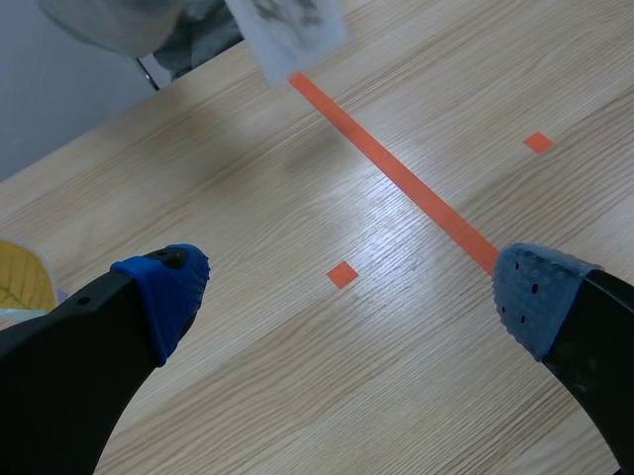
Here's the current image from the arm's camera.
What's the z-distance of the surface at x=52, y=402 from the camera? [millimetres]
66 mm
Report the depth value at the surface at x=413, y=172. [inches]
14.4 in
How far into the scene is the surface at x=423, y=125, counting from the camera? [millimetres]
393 mm
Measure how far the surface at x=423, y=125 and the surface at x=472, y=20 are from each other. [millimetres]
177 mm
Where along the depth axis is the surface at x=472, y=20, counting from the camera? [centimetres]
45.8 cm
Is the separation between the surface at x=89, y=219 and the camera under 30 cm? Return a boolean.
false
